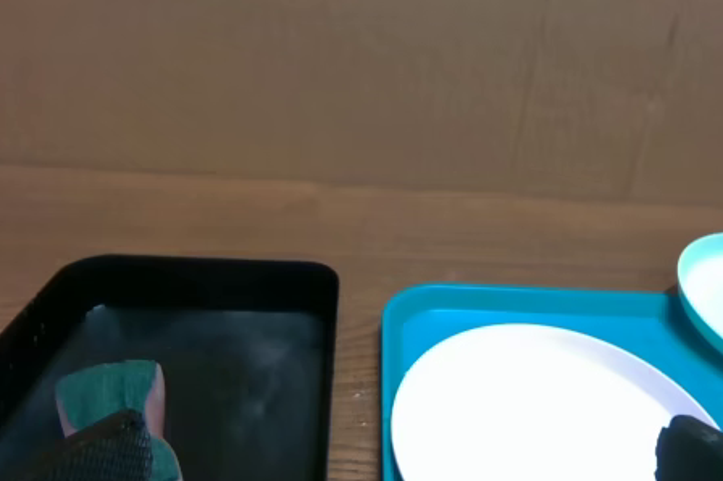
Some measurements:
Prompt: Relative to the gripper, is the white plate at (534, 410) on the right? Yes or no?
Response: Yes

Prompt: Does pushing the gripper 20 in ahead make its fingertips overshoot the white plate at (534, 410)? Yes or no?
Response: Yes

